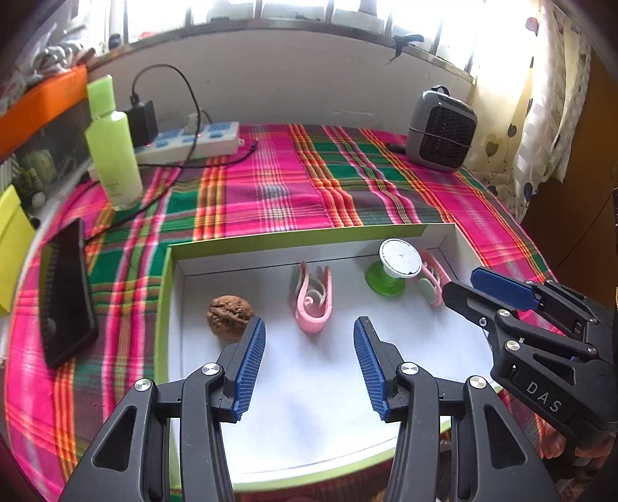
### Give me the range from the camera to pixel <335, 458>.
4.0 inches or so.

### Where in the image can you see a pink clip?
<313, 297>

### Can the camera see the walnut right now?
yes

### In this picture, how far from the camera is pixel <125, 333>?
Close to 5.1 inches.

